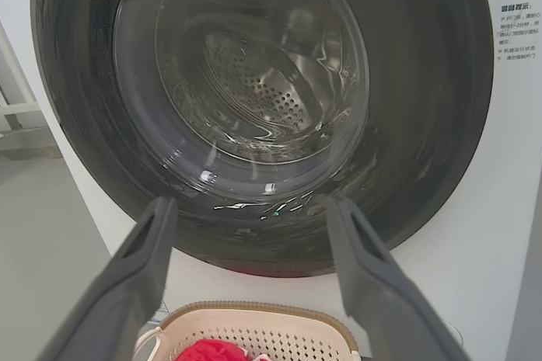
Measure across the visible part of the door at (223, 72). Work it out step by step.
Real size ~ 44.2 cm
Opposite edges: (40, 72), (492, 72)
Size in the image = 492 - 40 = 452 px
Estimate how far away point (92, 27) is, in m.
0.410
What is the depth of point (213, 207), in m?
0.455
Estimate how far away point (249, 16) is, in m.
0.390
